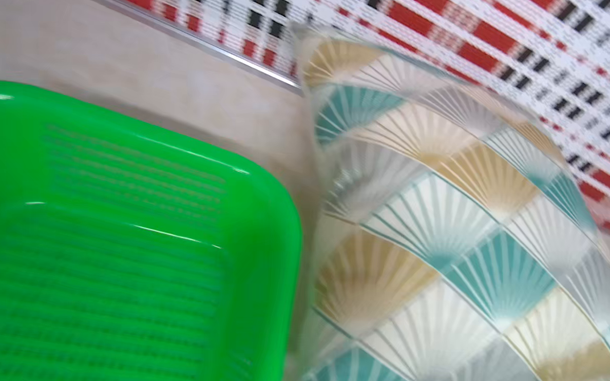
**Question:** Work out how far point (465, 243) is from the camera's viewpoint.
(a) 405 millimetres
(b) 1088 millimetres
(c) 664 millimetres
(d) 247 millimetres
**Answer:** d

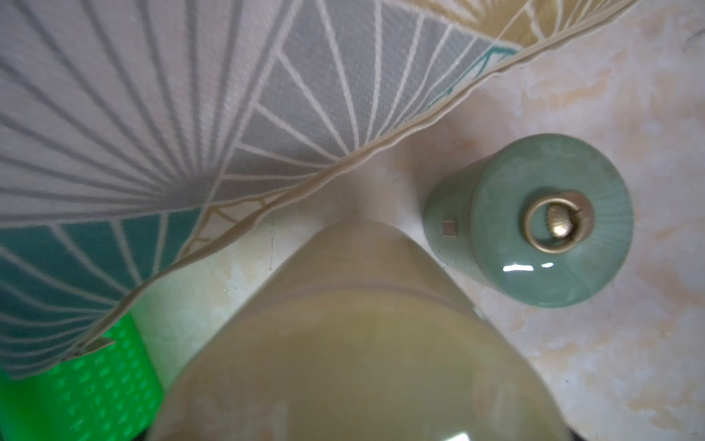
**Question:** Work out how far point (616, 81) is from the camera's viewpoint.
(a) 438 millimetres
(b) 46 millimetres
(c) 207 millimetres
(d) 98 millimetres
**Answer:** c

